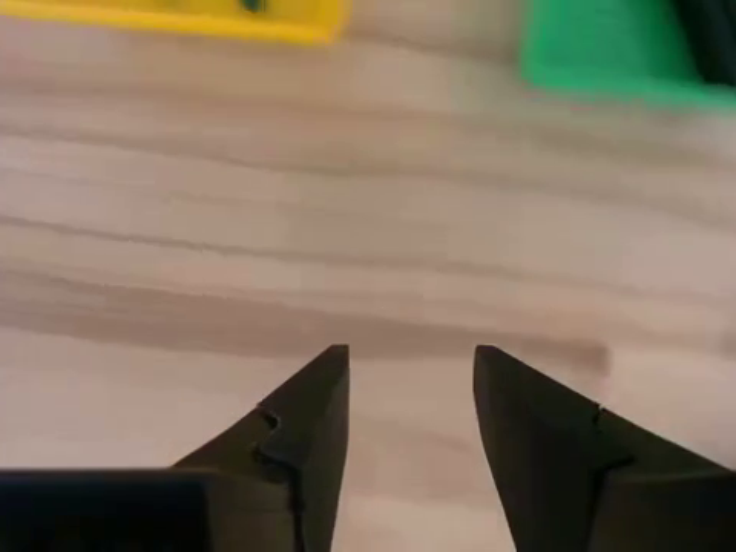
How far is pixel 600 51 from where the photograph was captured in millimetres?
202

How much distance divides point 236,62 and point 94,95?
0.064 metres

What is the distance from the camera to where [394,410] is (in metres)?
0.236

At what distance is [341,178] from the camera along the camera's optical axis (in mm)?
217

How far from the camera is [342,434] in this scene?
9.1cm

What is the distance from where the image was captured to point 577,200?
21.6 centimetres

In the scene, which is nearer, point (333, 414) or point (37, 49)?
point (333, 414)

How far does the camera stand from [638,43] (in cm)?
20.1

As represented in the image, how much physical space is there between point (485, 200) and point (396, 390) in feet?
0.316

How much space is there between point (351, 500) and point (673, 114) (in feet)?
0.752

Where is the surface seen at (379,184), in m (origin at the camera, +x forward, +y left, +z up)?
(0.217, -0.005, 0.040)

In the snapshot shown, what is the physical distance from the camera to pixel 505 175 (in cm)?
21.5

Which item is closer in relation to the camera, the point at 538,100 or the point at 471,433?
the point at 538,100

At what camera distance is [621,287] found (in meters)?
0.223

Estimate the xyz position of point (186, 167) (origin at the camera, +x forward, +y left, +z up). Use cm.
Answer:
(21.7, 7.9, 4.7)

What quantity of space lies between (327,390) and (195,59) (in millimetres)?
181

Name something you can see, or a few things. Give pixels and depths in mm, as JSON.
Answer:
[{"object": "green slotted bin", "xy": [681, 55], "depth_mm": 201}]
